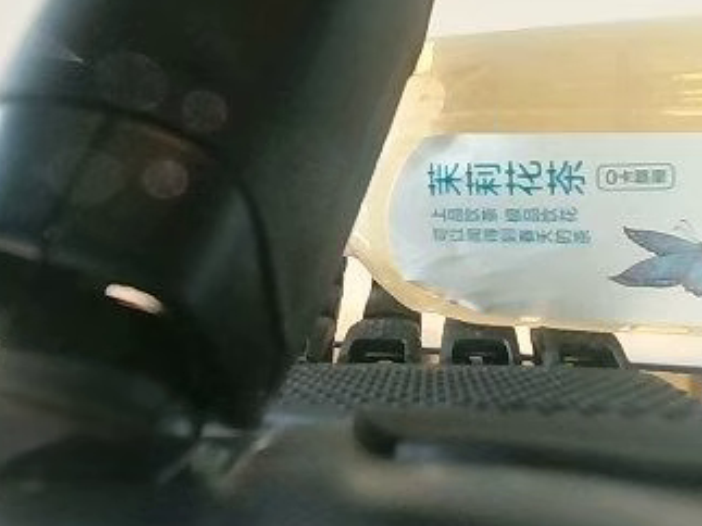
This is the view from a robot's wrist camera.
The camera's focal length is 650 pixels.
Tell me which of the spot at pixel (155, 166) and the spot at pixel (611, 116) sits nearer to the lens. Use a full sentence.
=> Of the spot at pixel (155, 166) and the spot at pixel (611, 116), nearest the camera position is the spot at pixel (155, 166).
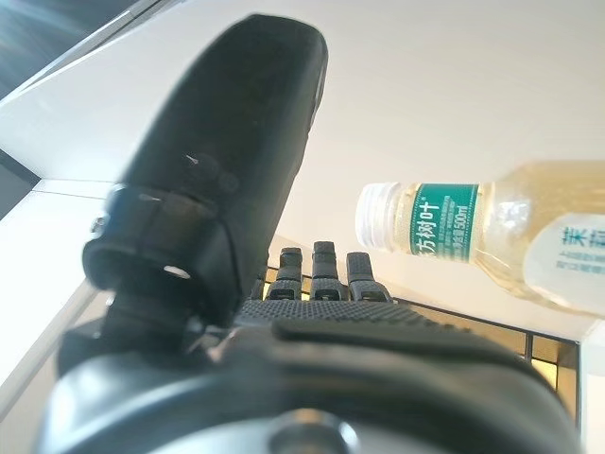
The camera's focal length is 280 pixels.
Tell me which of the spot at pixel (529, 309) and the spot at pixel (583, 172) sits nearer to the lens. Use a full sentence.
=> Of the spot at pixel (529, 309) and the spot at pixel (583, 172), nearest the camera position is the spot at pixel (583, 172).
